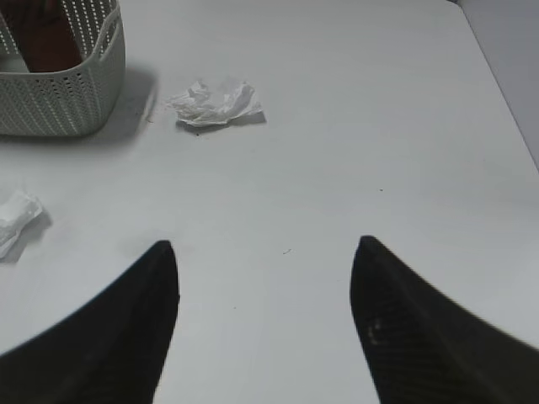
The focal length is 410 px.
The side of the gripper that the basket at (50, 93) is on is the left.
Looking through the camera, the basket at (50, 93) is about 36.1 cm away.
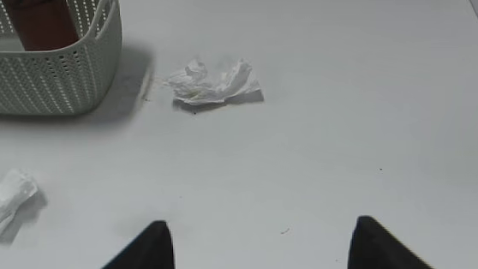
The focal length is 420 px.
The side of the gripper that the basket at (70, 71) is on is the left.
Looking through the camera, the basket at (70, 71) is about 37.0 cm away.
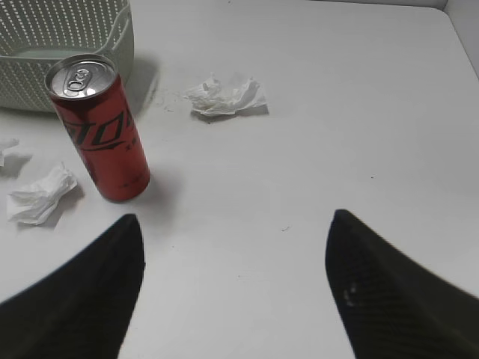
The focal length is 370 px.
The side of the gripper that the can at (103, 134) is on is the left.
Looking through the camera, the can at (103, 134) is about 30.7 cm away.
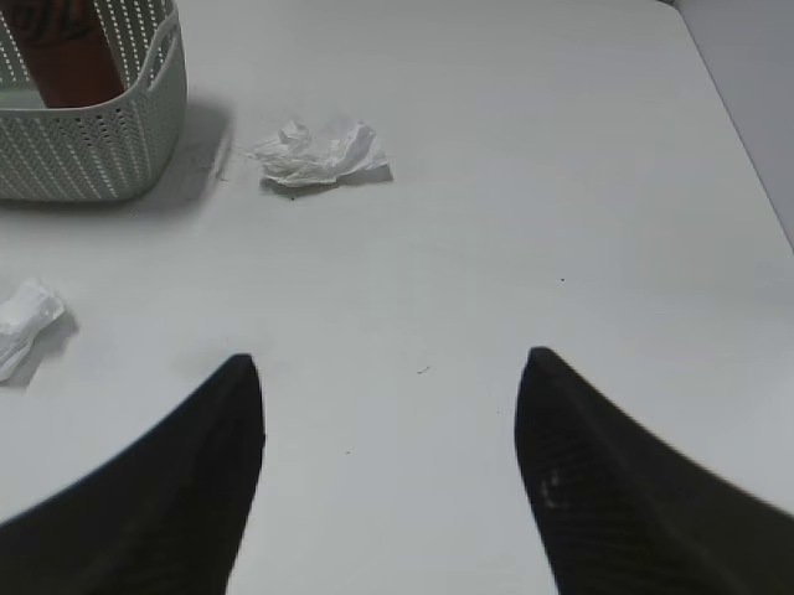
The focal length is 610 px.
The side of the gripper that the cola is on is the left.
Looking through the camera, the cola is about 37.8 cm away.
